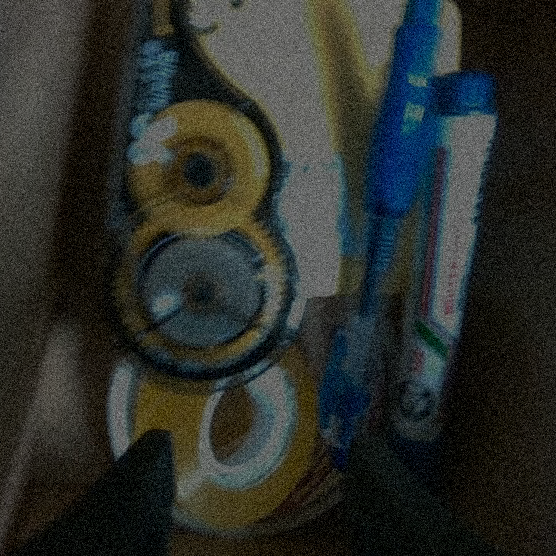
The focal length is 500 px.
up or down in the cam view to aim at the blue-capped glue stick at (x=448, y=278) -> up
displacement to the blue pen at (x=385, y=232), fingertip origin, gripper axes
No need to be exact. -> right 32mm, then up 29mm, then forward 43mm
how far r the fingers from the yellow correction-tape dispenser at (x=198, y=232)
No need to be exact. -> approx. 46mm
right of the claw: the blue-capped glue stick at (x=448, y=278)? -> yes
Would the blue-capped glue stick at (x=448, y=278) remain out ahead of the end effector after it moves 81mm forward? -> no
